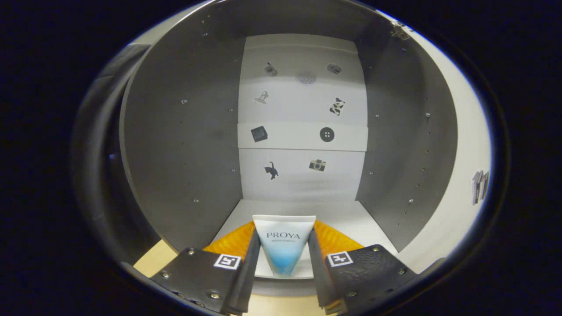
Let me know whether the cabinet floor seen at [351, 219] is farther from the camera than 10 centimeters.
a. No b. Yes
b. Yes
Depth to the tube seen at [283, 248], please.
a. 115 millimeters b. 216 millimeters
a. 115 millimeters
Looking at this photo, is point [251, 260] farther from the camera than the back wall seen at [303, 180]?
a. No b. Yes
a. No
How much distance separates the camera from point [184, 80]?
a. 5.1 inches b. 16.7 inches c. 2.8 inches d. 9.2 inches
a. 5.1 inches
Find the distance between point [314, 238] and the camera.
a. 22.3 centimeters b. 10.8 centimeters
b. 10.8 centimeters
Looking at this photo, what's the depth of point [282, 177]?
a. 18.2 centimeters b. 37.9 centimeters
b. 37.9 centimeters
